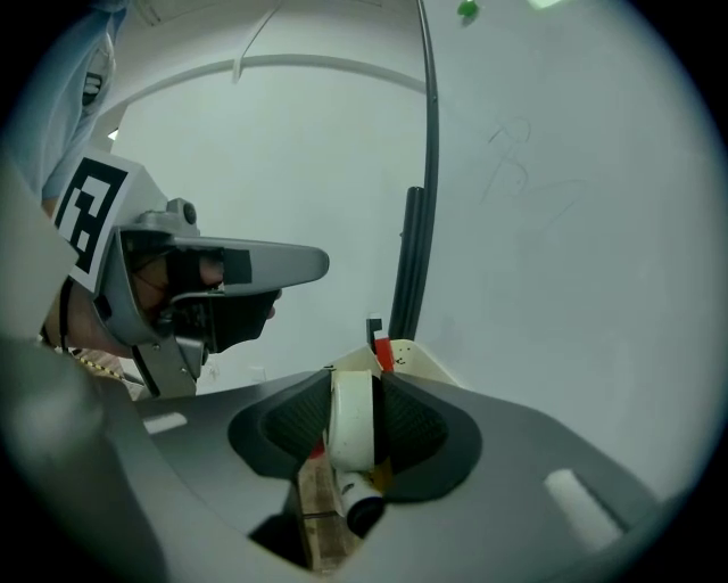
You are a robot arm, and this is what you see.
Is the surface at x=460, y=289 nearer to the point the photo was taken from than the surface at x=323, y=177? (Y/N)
Y
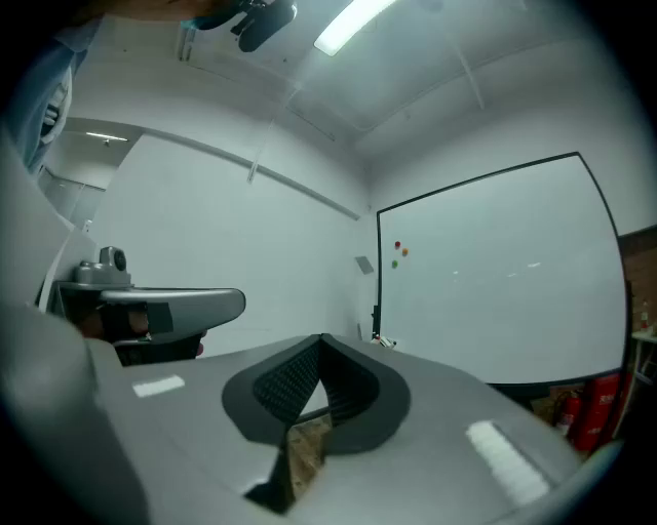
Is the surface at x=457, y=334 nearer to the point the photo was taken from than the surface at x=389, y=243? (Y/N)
Y
